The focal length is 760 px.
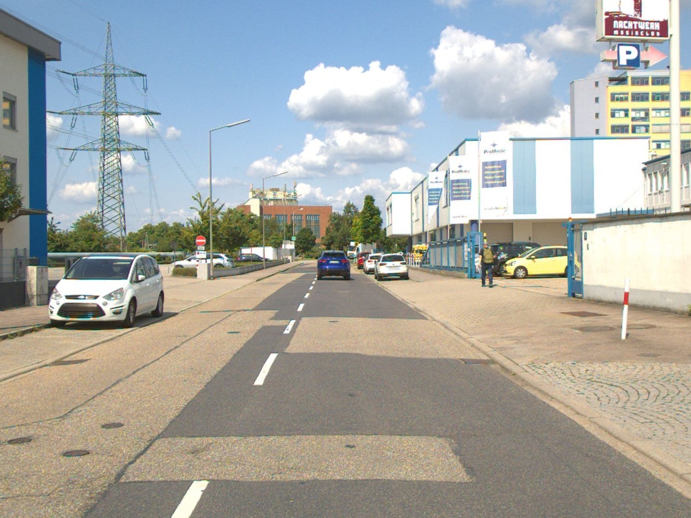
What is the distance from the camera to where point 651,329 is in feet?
44.8

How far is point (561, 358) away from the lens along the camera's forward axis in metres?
11.5

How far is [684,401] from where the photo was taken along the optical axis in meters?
8.07

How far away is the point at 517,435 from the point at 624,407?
183 cm

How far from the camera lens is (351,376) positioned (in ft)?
32.7

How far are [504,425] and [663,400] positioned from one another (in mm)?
2219

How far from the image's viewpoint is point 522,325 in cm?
1601

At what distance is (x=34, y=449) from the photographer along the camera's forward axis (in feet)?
21.2

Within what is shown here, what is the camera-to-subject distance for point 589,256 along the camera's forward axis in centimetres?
1999

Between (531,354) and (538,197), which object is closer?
(531,354)

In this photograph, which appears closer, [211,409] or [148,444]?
[148,444]

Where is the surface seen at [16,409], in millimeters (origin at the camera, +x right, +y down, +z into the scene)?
(-3641, 1587, 8367)

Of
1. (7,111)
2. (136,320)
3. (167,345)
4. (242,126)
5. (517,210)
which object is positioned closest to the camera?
(167,345)

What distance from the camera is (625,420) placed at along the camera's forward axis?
7.56 m

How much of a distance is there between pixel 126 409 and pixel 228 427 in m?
1.50

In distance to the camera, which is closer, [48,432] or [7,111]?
[48,432]

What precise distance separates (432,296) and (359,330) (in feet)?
38.4

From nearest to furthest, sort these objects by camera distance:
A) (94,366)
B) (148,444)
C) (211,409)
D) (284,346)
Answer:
1. (148,444)
2. (211,409)
3. (94,366)
4. (284,346)

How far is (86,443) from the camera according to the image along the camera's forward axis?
6522mm

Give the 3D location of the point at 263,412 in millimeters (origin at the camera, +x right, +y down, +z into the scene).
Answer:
(-842, 1487, 7717)

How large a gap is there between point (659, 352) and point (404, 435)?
610 cm

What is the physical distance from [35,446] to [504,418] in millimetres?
4361

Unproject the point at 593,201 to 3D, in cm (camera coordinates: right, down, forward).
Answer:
(2137, -471, 6515)
